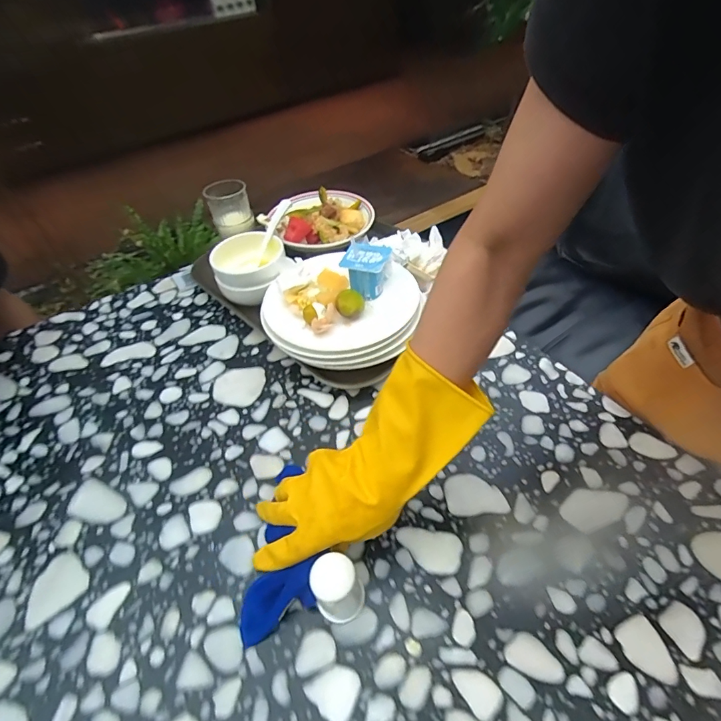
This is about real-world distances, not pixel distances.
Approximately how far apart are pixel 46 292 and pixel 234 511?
5.671ft

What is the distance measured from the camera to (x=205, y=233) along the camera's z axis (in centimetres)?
173.0

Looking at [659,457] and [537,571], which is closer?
[537,571]

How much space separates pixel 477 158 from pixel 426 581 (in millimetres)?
2491

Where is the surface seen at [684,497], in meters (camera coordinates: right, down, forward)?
(0.344, 0.145, 0.448)

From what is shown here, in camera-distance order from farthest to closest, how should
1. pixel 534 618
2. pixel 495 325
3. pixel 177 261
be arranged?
pixel 177 261, pixel 534 618, pixel 495 325

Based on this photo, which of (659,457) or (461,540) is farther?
(659,457)

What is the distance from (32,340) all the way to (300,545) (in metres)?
0.590

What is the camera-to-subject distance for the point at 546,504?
451 millimetres

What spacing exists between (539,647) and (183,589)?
0.336 m

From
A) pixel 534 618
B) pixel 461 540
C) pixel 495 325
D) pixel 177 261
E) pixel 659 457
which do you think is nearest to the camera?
pixel 495 325

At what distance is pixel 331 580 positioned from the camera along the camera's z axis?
1.152 feet

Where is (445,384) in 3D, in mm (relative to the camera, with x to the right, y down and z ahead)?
(71, 20, 348)

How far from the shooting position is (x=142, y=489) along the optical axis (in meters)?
0.492

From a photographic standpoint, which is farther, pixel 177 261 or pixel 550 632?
pixel 177 261

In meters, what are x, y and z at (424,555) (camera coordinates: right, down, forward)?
(0.064, 0.197, 0.426)

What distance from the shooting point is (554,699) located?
1.126 feet

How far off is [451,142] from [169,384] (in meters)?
2.541

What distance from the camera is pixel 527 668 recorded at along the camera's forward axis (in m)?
0.359

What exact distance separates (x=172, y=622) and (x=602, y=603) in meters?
0.403

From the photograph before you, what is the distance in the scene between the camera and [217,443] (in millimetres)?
531

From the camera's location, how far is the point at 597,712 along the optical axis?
337 mm

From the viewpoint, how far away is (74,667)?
378mm
